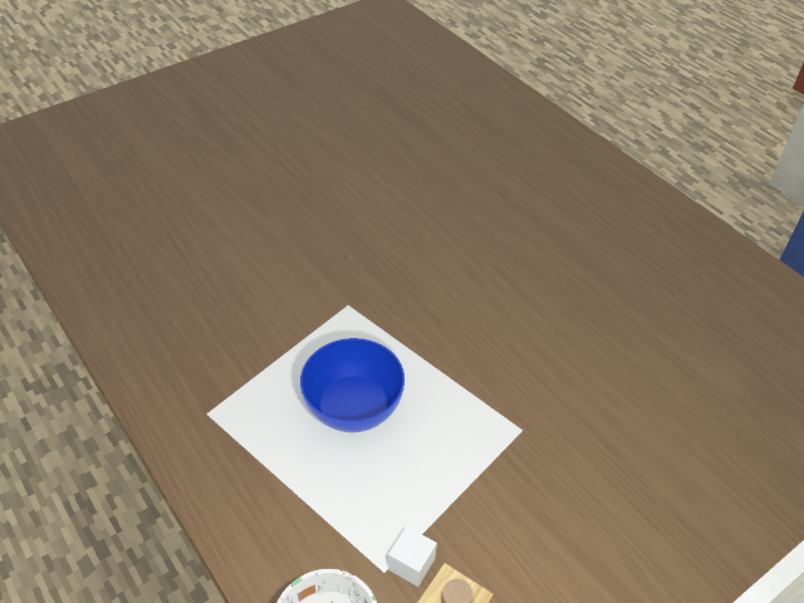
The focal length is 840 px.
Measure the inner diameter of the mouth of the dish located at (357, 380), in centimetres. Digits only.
13.6

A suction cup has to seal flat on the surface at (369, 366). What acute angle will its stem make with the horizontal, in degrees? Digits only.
30

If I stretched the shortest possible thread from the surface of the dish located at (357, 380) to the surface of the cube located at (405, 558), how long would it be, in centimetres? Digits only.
14.9

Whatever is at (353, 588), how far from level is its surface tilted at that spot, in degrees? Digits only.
89

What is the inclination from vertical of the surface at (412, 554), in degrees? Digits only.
90

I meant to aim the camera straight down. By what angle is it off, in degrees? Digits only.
42

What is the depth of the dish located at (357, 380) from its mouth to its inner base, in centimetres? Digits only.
5.6

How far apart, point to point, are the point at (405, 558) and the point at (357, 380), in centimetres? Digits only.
29.8

